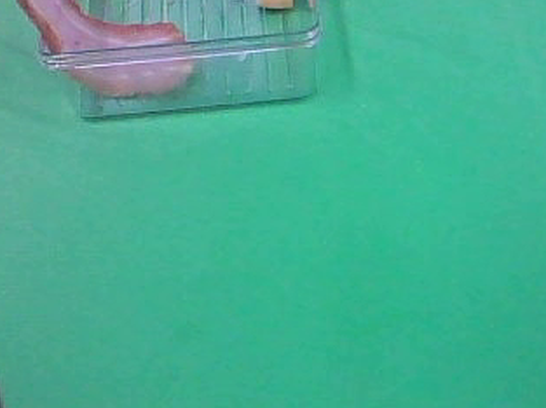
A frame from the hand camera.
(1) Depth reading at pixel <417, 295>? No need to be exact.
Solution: Depth: 15 inches.
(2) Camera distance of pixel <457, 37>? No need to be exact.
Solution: Looks like 18 inches.
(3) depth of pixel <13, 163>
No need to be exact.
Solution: 17 inches from the camera.
